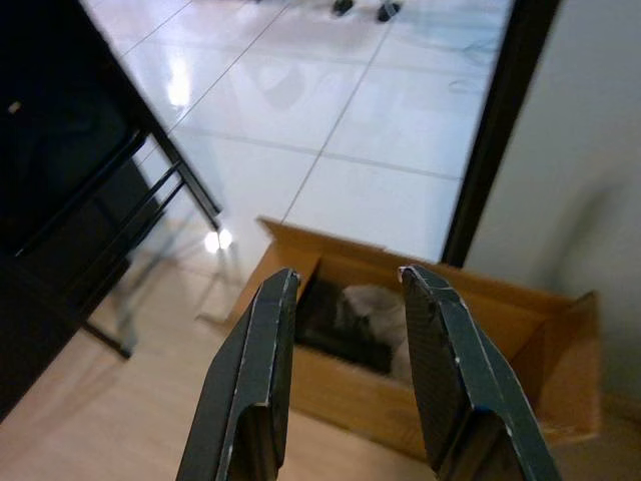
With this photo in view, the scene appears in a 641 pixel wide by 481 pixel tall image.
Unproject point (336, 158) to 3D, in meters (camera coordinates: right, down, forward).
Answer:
(0.040, -0.231, 1.179)

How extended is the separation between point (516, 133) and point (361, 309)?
14.21 inches

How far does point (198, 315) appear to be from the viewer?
92.4cm

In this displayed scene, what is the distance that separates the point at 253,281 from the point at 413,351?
53.0cm

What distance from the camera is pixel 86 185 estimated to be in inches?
30.86

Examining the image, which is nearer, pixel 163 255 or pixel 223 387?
pixel 223 387

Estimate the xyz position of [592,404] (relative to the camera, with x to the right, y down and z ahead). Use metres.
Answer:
(0.269, 0.164, 0.402)

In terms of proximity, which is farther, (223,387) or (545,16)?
(545,16)

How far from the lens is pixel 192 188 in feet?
3.132

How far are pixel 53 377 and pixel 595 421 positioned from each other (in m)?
0.978

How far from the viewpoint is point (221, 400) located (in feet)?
0.218

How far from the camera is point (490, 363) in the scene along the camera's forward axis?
72 mm

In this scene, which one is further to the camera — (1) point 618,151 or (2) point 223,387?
(1) point 618,151

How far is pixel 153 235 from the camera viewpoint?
3.526 ft

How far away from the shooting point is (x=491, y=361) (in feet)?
0.237

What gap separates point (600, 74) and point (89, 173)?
2.708 ft

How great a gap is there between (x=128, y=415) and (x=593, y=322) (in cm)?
82.3

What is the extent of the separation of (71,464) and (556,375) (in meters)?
0.860

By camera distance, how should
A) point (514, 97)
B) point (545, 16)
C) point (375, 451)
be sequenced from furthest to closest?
1. point (375, 451)
2. point (514, 97)
3. point (545, 16)

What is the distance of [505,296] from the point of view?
52.3cm

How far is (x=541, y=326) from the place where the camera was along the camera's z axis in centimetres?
55.1

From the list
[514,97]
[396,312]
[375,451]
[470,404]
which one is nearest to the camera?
[470,404]

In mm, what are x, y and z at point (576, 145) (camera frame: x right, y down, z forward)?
(251, -92, 400)
